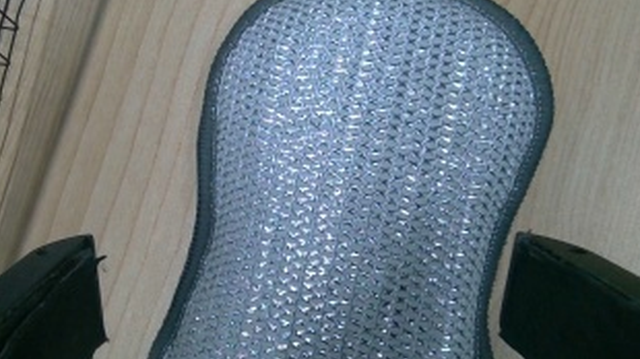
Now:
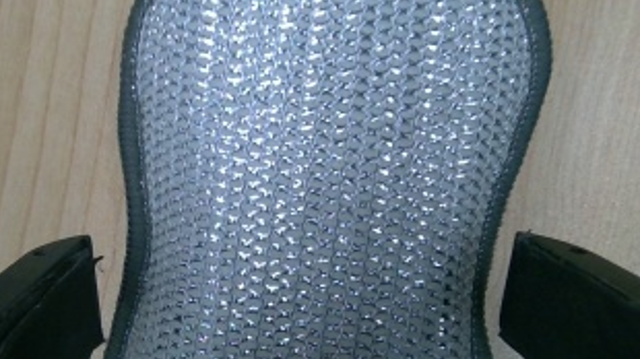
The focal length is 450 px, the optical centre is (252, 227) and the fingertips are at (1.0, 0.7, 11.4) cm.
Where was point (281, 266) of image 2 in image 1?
[320, 256]
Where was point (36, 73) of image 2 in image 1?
[134, 93]
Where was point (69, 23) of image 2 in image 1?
[165, 58]
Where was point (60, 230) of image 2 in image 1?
[137, 219]
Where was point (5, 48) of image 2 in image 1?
[112, 73]
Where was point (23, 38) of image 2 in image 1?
[128, 66]
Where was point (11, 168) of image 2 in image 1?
[104, 166]
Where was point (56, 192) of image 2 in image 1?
[138, 189]
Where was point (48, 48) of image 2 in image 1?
[146, 75]
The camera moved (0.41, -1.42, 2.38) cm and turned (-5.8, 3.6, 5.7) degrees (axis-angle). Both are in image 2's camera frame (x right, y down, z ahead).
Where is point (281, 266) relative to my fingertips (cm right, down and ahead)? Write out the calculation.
Same point in image 1: (320, 256)
Lens distortion: small
Without the rotation = (320, 256) rotated by (5.8, -3.6, -5.7) degrees = (292, 205)
Disparity in y = 205 − 266 = -61 px
Pixels from centre = 205 − 227 = -22 px
Depth = (focal length × move down − pixels from centre × move ahead) / disparity = (450 × (-1.42) − (-22) × 2.38) / (-61) = (-639 − (-52.36)) / (-61) = -586.64 / (-61) = 9.6 cm
Right of the camera = (x − centre x) × depth / focal length = (281 − 252) × 9.6 / 450 = 0.6 cm
Down from the camera = (y − centre y) × depth / focal length = (266 − 227) × 9.6 / 450 = 0.8 cm
From the fingertips = (right, down, depth) − fingertips = (0.6, 0.8, 9.6) − (1.0, 0.7, 11.4) = (-0.4, 0.1, -1.8) cm
Between the fingers? yes
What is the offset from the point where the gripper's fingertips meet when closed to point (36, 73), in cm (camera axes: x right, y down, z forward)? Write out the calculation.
Same point in image 1: (134, 93)
Lens distortion: small
Without the rotation = (134, 93) rotated by (5.8, -3.6, -5.7) degrees = (83, 53)
Disparity in x = 83 − 36 = 47 px
Pixels from centre = 83 − 252 = -169 px
Depth = (focal length × move right − pixels from centre × move ahead) / disparity = (450 × 0.41 − (-169) × 2.38) / 47 = (184.5 − (-402.22)) / 47 = 586.72 / 47 = 12.5 cm
Right of the camera = (x − centre x) × depth / focal length = (36 − 252) × 12.5 / 450 = -6.0 cm
Down from the camera = (y − centre y) × depth / focal length = (73 − 227) × 12.5 / 450 = -4.3 cm
From the fingertips = (right, down, depth) − fingertips = (-6.0, -4.3, 12.5) − (1.0, 0.7, 11.4) = (-7.0, -5.0, 1.1) cm
Between the fingers? no
